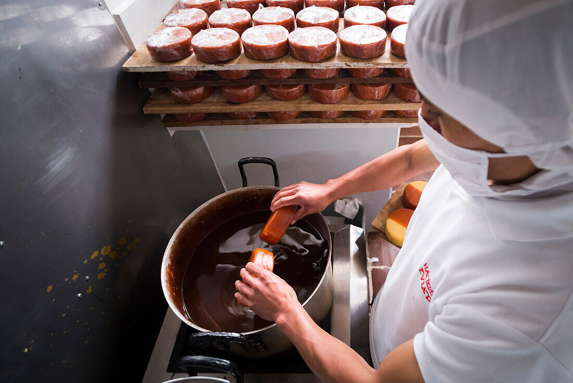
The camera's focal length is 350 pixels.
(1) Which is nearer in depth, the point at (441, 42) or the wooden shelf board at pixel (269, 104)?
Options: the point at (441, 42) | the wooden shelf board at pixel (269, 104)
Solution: the point at (441, 42)
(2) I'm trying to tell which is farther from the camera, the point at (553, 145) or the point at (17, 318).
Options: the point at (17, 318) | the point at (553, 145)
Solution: the point at (17, 318)
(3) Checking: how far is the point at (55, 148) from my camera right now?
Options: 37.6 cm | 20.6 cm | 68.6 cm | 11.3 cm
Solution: 68.6 cm
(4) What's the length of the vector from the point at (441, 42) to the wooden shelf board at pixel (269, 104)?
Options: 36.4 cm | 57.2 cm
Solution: 57.2 cm
